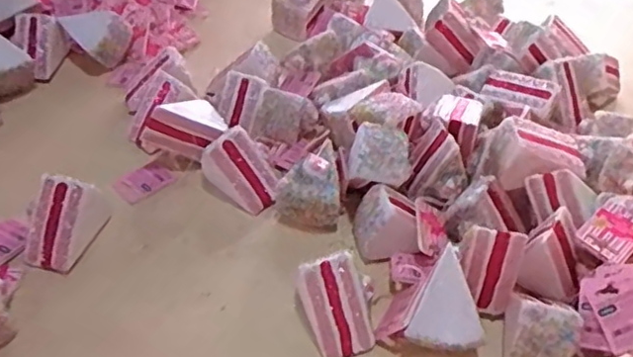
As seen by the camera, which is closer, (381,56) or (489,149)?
(489,149)

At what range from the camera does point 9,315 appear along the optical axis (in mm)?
540

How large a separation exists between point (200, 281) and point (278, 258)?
0.082 metres

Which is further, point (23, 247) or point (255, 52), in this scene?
point (255, 52)

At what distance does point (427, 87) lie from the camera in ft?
2.483

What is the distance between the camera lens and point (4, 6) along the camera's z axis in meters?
0.840

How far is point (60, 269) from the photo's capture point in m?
0.596

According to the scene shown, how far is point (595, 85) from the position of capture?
2.634 feet

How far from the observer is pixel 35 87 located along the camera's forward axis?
0.816m

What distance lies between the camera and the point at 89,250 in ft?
1.996

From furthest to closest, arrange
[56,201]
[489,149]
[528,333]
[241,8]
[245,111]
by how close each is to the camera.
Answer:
[241,8]
[245,111]
[489,149]
[56,201]
[528,333]

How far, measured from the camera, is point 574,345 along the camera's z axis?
509 mm

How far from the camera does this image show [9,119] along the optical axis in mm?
751

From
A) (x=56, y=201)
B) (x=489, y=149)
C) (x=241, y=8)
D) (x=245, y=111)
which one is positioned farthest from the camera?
(x=241, y=8)

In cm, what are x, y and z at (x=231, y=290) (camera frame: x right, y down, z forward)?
(-8.2, 10.9, 59.8)

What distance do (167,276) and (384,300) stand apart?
0.697 ft

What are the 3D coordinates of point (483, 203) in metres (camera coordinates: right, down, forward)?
(0.166, 0.025, 0.603)

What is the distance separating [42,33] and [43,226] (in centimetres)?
33.1

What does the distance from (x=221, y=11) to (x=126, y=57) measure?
0.711 ft

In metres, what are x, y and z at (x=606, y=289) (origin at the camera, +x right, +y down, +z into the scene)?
(0.249, 0.095, 0.512)

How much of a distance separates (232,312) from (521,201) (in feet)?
1.058

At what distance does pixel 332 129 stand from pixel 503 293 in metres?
0.270

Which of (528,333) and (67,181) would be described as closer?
(528,333)
